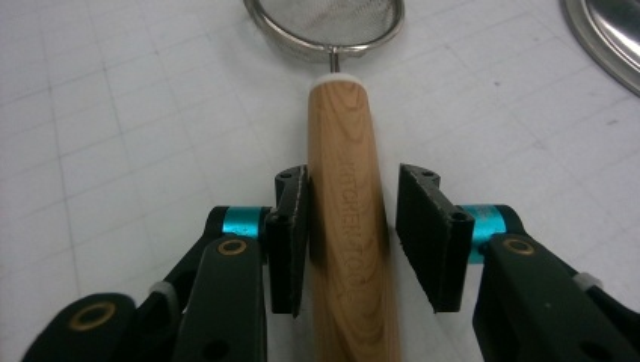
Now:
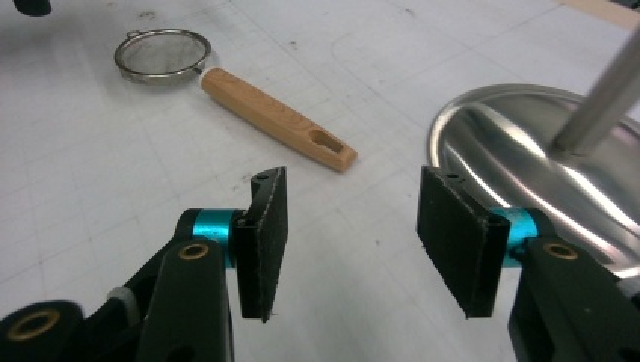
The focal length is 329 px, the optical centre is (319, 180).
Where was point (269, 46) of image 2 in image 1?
out of view
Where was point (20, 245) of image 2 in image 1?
[79, 52]
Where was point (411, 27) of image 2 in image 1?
out of view
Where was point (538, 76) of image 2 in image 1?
out of view
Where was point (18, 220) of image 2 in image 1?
[75, 29]
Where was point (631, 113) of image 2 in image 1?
out of view
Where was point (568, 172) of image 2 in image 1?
out of view
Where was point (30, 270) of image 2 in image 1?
[92, 76]
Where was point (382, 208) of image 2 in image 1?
[503, 50]
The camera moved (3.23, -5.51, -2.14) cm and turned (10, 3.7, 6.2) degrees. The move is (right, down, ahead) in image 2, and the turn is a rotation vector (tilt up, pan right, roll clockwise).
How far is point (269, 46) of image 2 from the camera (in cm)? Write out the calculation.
Same point in image 1: out of view, so can't triangulate
Depth: about 28.0 cm
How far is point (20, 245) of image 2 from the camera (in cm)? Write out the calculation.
Same point in image 1: (79, 52)
Lens distortion: small
With the camera's turn undone = (79, 52) rotated by (-10, -3.7, -6.2) degrees = (47, 137)
Disparity in y = 137 - 245 = -108 px
Pixels from centre = 137 - 180 = -43 px
Depth = (focal length * move down - pixels from centre * move ahead) / disparity = (329 * (-5.51) - (-43) * (-2.14)) / (-108) = (-1812.79 - 92.02) / (-108) = -1904.81 / (-108) = 17.6 cm
